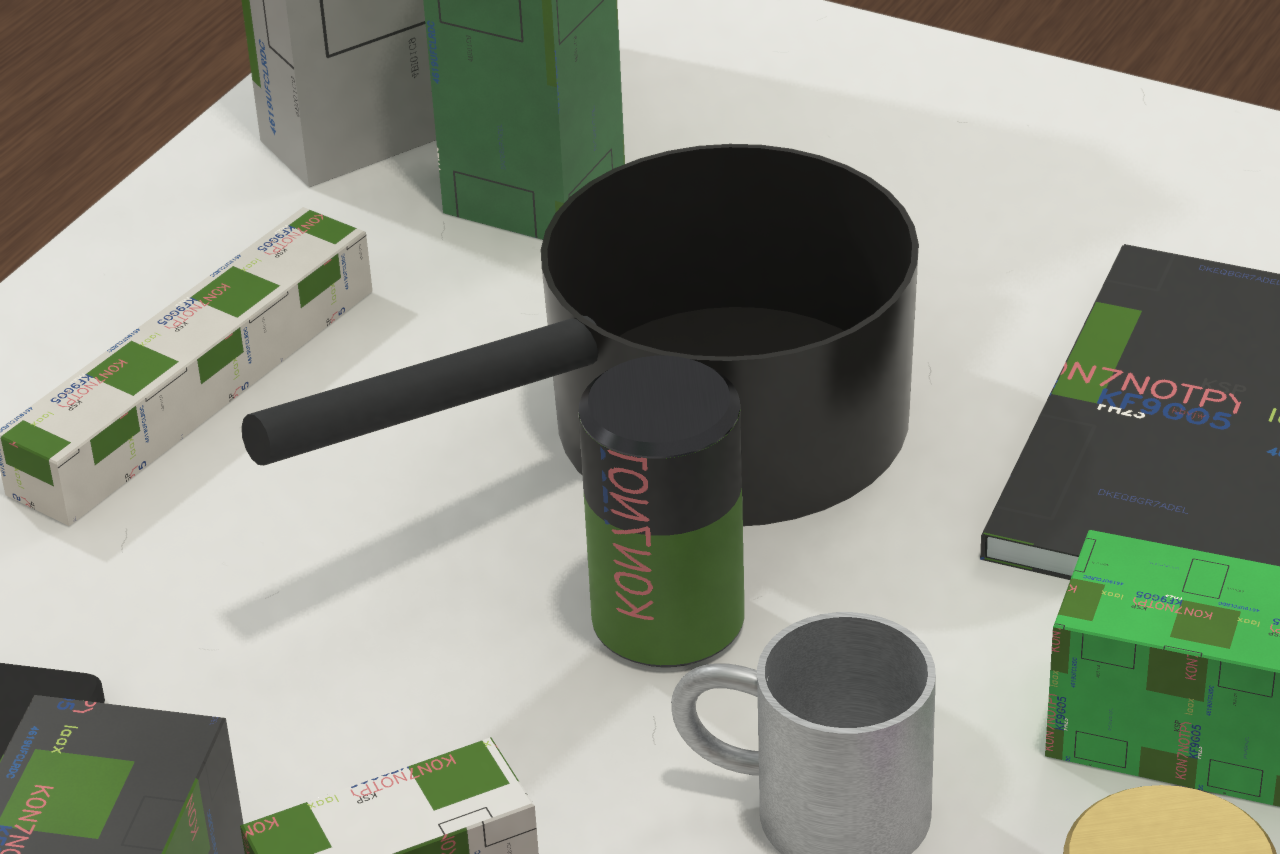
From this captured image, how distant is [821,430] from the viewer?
1.349m

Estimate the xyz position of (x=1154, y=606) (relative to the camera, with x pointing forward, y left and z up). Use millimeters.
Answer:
(1213, -203, -71)

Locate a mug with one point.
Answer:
(825, 765)

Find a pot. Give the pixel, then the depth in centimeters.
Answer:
[698, 291], 149.0 centimeters

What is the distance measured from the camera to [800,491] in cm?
136.6

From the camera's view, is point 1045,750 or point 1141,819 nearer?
point 1141,819

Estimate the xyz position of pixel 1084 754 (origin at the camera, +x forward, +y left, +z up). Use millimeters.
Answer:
(1242, -180, -133)

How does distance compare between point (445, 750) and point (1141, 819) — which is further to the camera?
point (445, 750)

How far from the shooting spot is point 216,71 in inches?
113.26

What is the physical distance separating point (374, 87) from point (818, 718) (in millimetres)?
503

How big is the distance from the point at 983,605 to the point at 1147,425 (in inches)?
5.23

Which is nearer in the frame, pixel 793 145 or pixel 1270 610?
pixel 1270 610

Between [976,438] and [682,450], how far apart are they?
0.235m

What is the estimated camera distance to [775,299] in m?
1.490

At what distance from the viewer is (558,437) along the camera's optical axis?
1428 mm

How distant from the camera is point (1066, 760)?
1247mm

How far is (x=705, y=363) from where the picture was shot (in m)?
1.314

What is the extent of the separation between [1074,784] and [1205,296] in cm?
32.6

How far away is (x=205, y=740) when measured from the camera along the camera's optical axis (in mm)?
1029
